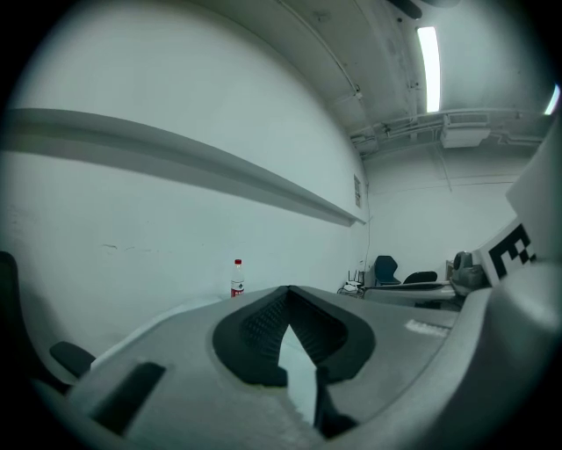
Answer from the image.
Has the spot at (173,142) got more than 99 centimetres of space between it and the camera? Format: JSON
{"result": false}
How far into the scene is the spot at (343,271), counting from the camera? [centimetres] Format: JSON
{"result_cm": 195.9}
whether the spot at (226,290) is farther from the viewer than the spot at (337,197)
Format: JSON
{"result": false}
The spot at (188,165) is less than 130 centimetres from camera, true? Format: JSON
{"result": true}
